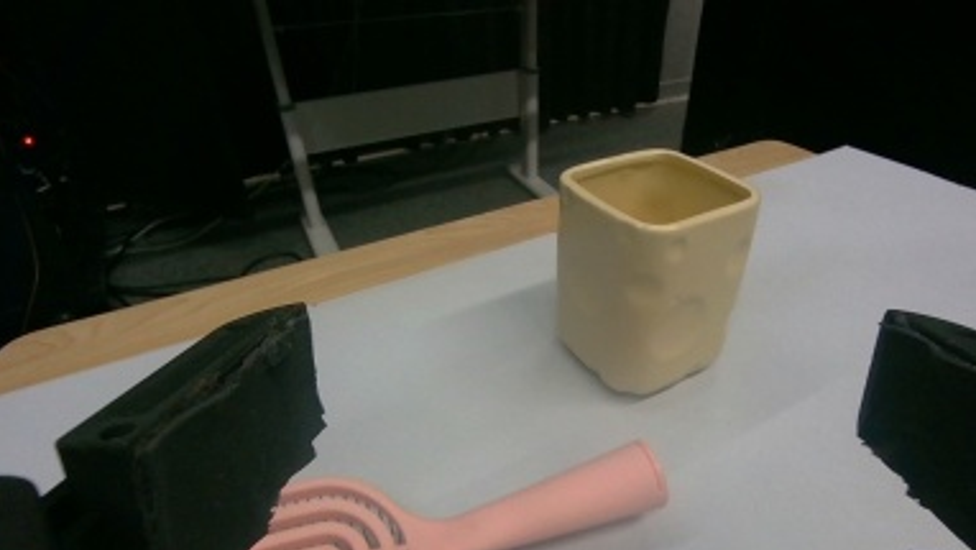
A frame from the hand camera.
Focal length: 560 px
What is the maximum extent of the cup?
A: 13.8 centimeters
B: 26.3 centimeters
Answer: A
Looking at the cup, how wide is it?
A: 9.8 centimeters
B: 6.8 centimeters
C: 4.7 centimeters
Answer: A
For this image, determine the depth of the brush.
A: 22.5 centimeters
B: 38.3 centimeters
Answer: A
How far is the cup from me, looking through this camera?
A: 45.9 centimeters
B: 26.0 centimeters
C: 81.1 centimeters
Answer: B
